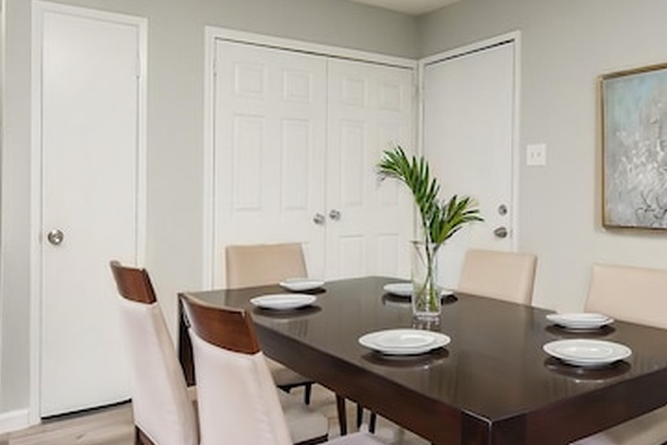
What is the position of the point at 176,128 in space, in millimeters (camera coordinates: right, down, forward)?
(-897, -539, 3229)

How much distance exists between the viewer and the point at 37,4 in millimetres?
2789

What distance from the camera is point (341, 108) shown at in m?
3.86

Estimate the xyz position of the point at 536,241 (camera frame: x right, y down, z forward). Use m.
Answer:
(1.17, 0.11, 3.35)

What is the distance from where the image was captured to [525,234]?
3.41 m

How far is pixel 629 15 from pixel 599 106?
18.3 inches

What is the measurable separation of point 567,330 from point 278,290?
45.9 inches

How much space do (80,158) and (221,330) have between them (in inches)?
84.6

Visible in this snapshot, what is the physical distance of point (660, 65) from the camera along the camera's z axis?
106 inches

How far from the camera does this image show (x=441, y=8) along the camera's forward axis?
3982 millimetres

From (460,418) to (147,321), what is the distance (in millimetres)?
889

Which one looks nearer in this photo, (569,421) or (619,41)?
(569,421)

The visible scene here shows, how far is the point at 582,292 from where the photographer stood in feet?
10.2

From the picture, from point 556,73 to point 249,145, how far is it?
184 cm

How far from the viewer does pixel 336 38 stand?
12.5 feet

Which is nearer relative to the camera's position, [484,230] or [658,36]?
[658,36]

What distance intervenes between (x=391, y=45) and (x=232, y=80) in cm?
130

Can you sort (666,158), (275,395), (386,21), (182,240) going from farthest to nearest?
(386,21) > (182,240) > (666,158) > (275,395)

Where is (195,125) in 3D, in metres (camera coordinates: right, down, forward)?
(-0.81, -0.57, 3.29)

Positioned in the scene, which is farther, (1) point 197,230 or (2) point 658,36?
(1) point 197,230

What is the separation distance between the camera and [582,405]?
1.24 metres

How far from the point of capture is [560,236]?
3225 millimetres

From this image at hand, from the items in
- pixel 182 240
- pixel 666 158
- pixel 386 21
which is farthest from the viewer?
pixel 386 21
